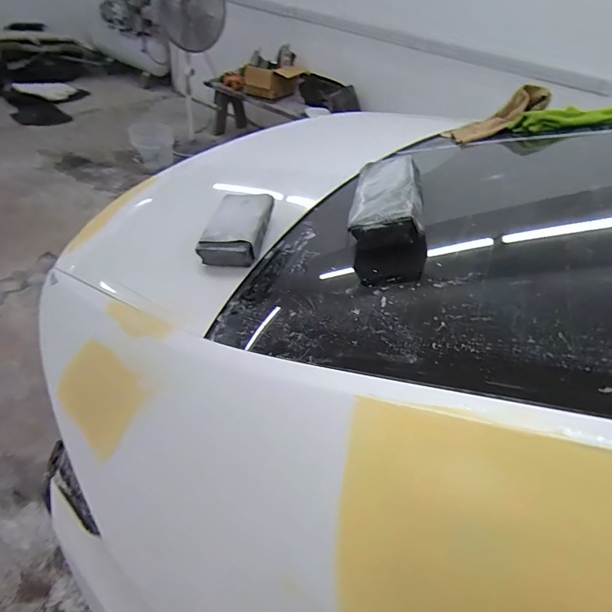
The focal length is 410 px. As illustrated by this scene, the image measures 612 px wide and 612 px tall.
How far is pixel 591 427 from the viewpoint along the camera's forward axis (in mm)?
242

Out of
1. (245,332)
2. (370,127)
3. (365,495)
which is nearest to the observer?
(365,495)

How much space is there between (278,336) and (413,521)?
0.20m

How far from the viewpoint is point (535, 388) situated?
0.28 m

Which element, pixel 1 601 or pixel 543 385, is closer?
pixel 543 385

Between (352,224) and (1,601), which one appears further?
(1,601)

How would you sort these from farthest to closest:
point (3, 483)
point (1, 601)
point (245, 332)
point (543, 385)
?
point (3, 483)
point (1, 601)
point (245, 332)
point (543, 385)

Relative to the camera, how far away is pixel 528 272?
37.6 centimetres

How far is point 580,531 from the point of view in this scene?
0.26m

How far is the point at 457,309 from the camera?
35.9 centimetres

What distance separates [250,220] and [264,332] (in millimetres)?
210

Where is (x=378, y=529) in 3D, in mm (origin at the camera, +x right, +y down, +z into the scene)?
(55, 169, 307)

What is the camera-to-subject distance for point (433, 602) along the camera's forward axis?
293 mm

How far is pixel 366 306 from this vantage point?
403 millimetres

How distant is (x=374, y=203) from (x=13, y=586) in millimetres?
1543

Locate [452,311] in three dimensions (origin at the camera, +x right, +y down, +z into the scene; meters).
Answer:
(0.130, 0.005, 0.360)

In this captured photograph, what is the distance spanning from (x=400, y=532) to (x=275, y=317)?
22.8 centimetres

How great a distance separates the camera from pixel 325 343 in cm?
37.7

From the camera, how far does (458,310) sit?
14.09 inches

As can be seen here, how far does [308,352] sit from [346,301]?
7.6 centimetres

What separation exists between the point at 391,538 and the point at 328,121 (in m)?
1.74

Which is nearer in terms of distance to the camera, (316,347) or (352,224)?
(316,347)

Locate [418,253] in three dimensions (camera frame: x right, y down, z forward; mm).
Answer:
(125, -58, 451)
